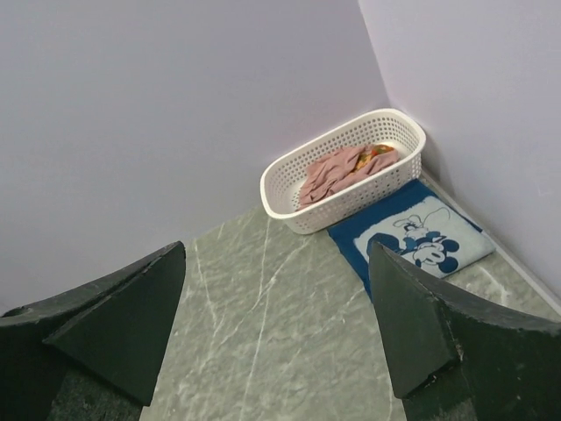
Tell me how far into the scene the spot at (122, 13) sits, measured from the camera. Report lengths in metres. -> The spot at (122, 13) sits about 0.622 m away.
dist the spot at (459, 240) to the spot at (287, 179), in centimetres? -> Straight line: 44.2 cm.
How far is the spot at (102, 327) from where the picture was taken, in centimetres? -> Somewhere near 8.4 cm.
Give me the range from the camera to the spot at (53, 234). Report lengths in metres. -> Approximately 0.863 m.
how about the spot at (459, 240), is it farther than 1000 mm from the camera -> No.
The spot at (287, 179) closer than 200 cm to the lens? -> Yes.
